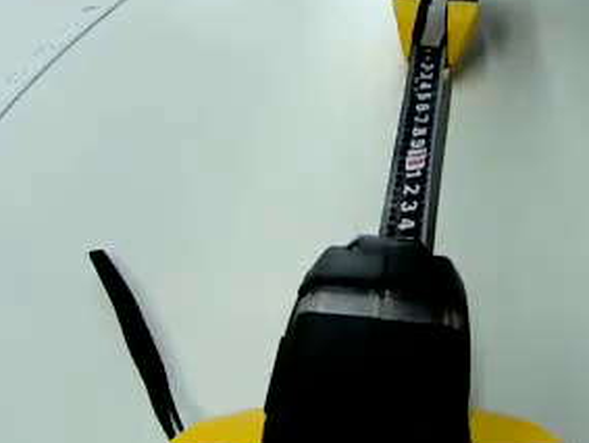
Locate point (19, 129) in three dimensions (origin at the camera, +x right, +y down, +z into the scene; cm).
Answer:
(-22.6, -7.0, 29.8)

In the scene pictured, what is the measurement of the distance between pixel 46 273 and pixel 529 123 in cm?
30.8

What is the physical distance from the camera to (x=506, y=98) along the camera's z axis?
0.892ft

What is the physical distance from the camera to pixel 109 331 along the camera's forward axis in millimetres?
189

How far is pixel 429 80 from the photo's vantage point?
0.275 m

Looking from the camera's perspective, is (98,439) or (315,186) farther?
(315,186)

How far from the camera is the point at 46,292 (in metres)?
0.204

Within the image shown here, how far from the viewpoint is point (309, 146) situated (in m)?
0.252

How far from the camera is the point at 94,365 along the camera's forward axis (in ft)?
0.587

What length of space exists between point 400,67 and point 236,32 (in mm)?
148

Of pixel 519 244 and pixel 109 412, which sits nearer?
pixel 109 412

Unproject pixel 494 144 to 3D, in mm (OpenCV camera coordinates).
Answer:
(120, -47, 243)

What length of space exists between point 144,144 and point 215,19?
0.565 feet

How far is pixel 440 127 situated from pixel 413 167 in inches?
1.64

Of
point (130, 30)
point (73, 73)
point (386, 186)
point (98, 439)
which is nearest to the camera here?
point (98, 439)

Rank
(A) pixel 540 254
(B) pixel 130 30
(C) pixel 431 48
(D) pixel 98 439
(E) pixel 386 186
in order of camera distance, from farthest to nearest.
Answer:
(B) pixel 130 30 > (C) pixel 431 48 > (E) pixel 386 186 > (A) pixel 540 254 > (D) pixel 98 439

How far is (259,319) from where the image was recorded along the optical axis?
0.616ft

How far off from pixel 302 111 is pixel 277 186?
0.065m

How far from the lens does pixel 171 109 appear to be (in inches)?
11.32

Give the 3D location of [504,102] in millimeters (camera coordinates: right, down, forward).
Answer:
(142, -83, 268)

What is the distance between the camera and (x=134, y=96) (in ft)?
0.995

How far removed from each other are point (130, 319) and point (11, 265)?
0.099m

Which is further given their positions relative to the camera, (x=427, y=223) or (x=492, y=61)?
(x=492, y=61)
